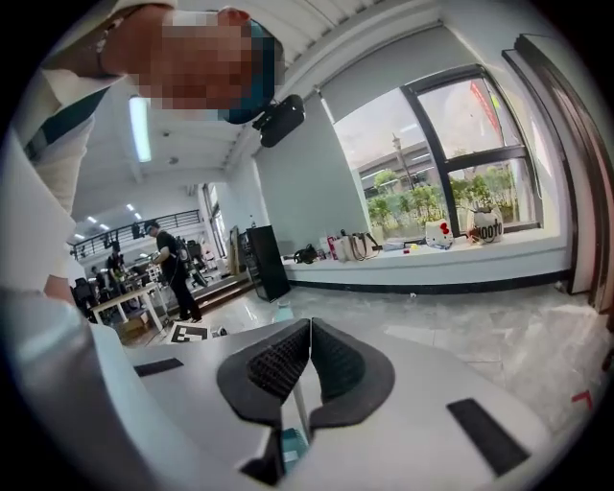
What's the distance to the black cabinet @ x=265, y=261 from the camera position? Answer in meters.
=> About 2.137 meters from the camera.
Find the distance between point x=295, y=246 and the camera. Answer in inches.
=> It's about 99.6 inches away.
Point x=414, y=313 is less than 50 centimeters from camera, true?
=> no
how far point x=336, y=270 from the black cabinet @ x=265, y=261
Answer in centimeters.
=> Best guess: 106.7 centimeters.
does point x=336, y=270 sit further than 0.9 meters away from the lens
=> yes
